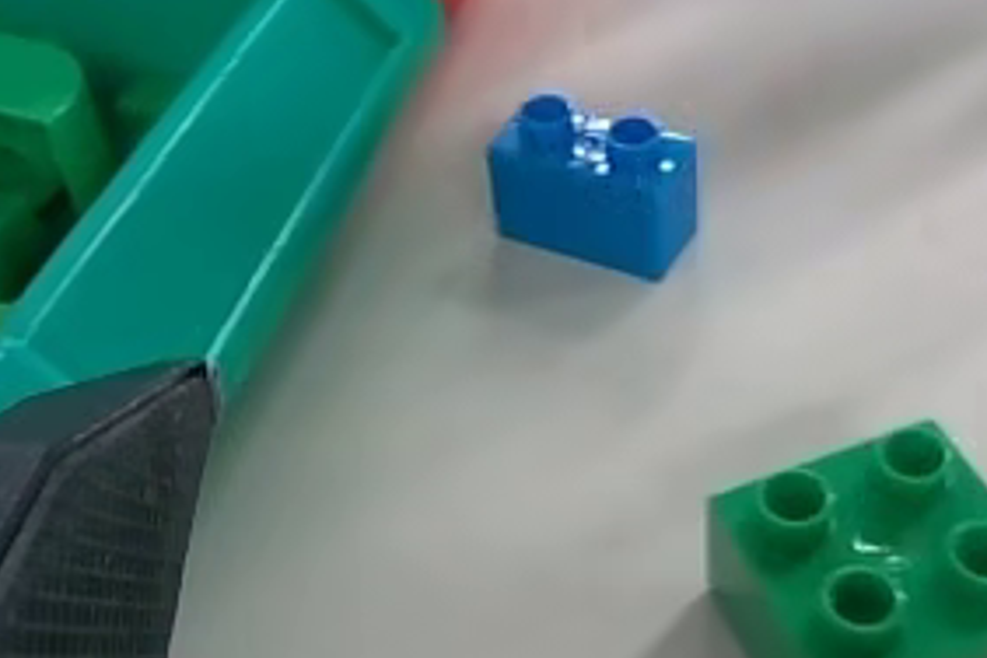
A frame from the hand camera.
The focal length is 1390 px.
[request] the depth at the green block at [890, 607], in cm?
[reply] Approximately 16.0 cm.
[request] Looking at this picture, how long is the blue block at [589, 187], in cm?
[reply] About 3.7 cm, I think.
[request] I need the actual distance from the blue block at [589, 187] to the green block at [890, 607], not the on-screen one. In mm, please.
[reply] 97 mm or so.
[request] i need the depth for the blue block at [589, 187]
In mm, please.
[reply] Roughly 232 mm from the viewpoint.
